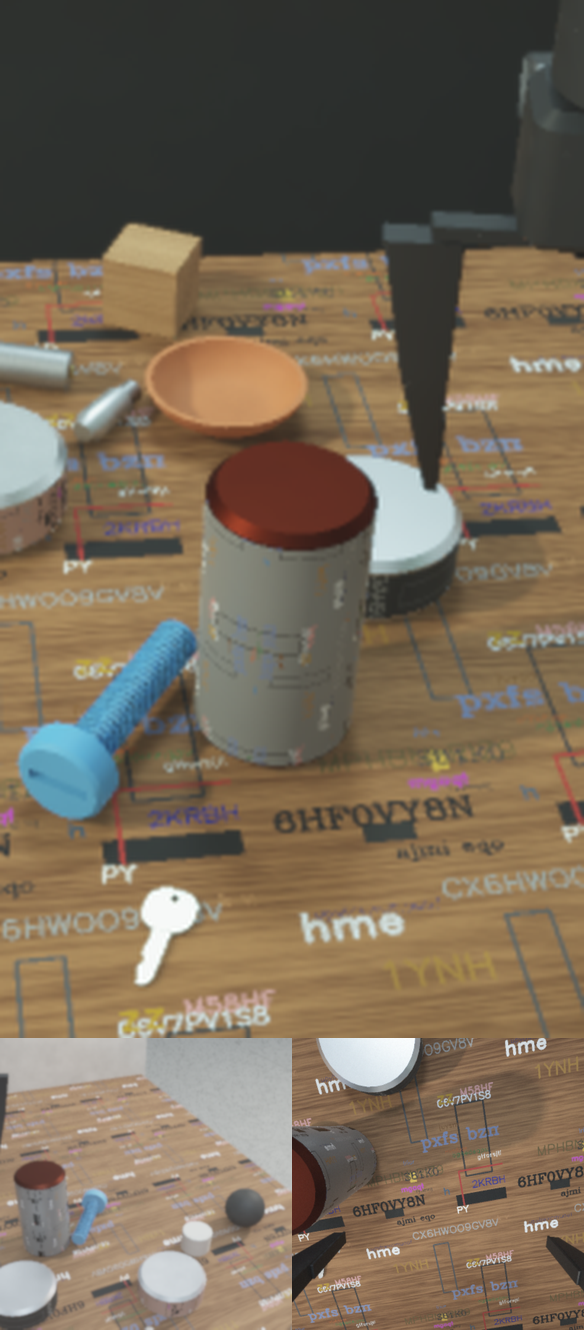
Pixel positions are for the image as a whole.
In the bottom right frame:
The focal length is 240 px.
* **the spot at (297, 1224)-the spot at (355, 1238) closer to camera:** the spot at (297, 1224)
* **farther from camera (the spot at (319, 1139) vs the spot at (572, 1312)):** the spot at (572, 1312)
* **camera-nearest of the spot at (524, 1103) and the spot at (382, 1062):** the spot at (382, 1062)
